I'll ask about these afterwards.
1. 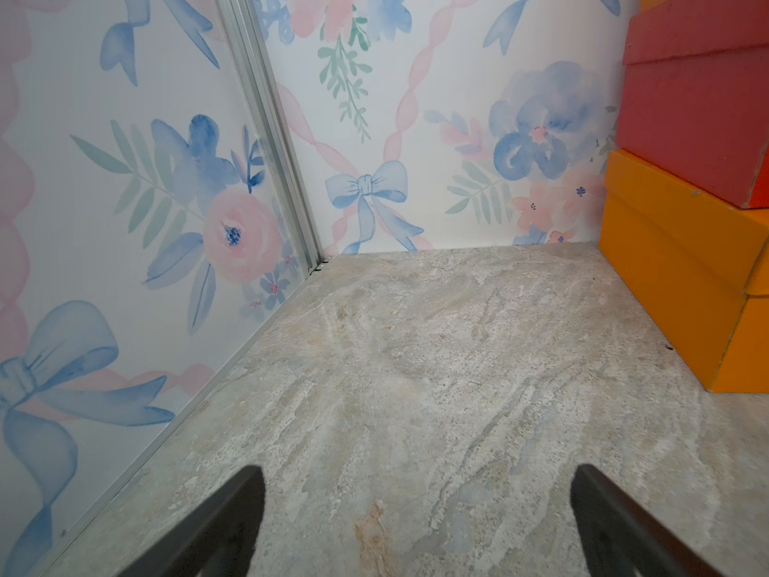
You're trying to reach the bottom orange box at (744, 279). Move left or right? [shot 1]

Right.

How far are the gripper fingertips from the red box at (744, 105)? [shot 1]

258 millimeters.

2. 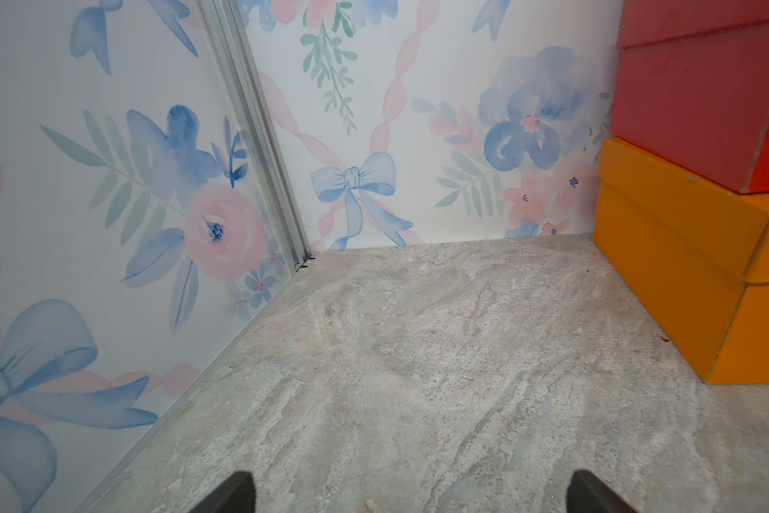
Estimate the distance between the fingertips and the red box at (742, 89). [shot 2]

257 millimeters.

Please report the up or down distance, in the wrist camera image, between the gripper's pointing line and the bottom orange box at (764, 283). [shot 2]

Up: 10 millimeters.

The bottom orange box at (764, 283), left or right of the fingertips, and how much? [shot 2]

Right: 201 millimeters.

